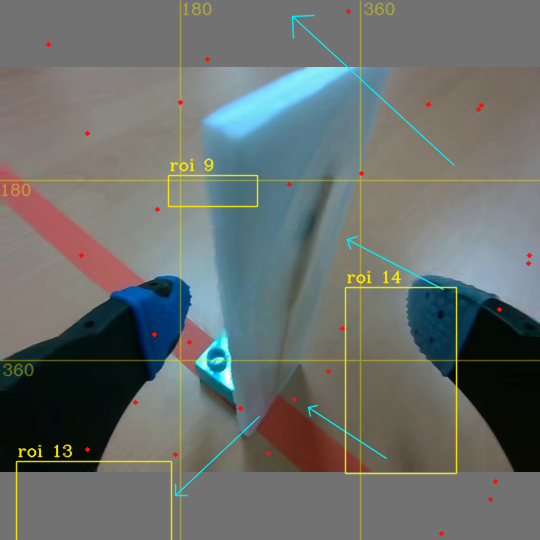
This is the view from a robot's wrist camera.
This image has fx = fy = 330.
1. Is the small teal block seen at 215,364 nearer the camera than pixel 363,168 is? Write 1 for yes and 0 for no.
1
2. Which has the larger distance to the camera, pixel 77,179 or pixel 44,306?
Of the two, pixel 77,179 and pixel 44,306, the farther is pixel 77,179.
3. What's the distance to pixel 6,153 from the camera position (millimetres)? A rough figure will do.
Measured from the camera, pixel 6,153 is 247 millimeters away.
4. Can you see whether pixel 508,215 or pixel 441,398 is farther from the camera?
In this photo, of pixel 508,215 and pixel 441,398, the more distant one is pixel 508,215.
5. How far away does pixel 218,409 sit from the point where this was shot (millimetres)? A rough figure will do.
The photo places pixel 218,409 at a depth of 158 millimeters.
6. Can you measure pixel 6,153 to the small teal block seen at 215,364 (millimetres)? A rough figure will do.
Pixel 6,153 and the small teal block seen at 215,364 are 239 millimeters apart.
